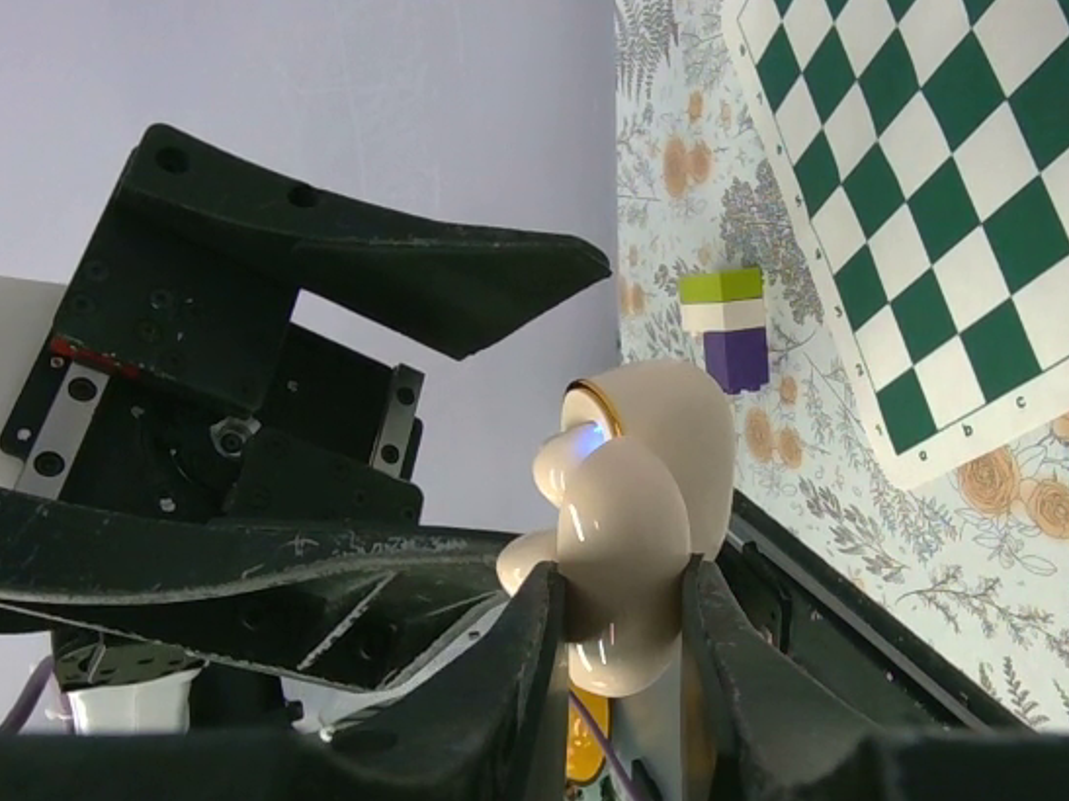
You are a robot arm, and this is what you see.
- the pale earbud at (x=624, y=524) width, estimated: 0.02 metres
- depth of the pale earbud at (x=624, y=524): 0.14 metres
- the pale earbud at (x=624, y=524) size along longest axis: 0.05 metres
